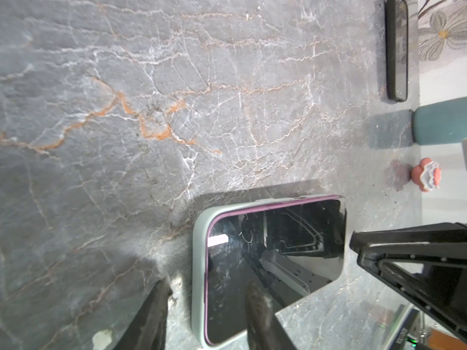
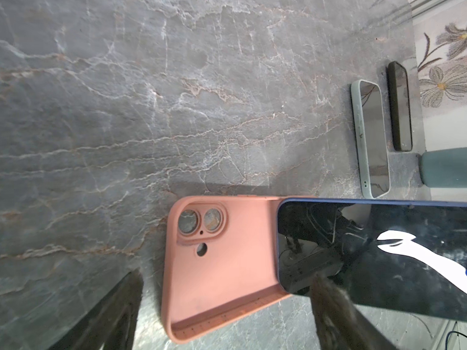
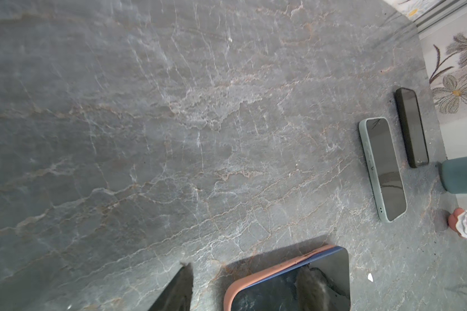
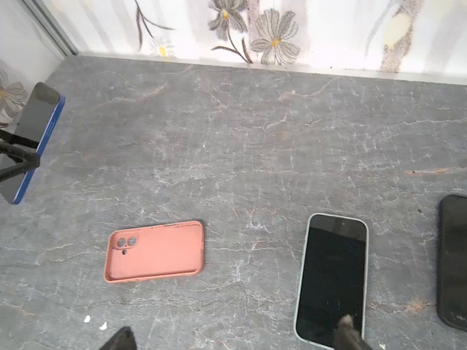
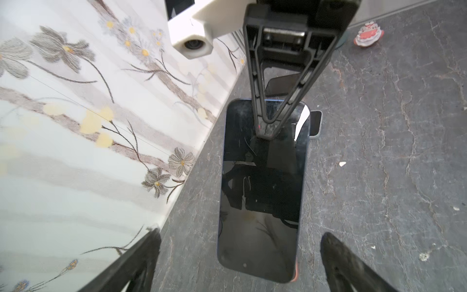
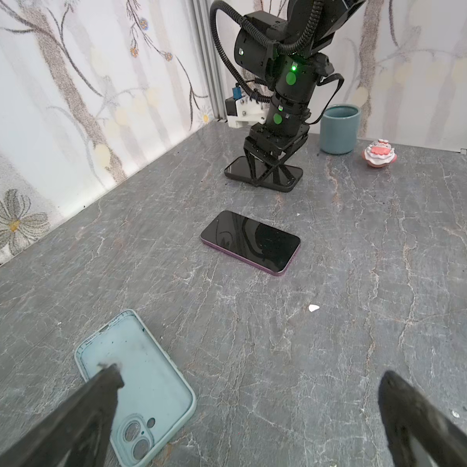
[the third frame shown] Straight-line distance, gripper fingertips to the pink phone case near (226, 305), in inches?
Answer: Roughly 2.7 in.
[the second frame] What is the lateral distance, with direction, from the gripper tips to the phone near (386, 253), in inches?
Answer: I'd say 4.3 in right.
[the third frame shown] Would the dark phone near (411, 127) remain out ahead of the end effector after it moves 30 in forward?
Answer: No.
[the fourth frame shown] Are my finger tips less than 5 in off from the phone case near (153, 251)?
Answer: No.
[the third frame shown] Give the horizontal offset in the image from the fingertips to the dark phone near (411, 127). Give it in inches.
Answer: Estimate: 12.8 in right.
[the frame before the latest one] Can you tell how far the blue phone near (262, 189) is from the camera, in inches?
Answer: Somewhere near 5.5 in.
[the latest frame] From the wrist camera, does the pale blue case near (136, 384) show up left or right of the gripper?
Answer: Left!
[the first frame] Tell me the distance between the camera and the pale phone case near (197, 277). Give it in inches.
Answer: I'd say 4.2 in.
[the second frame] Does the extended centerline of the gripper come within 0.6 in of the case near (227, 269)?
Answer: No.
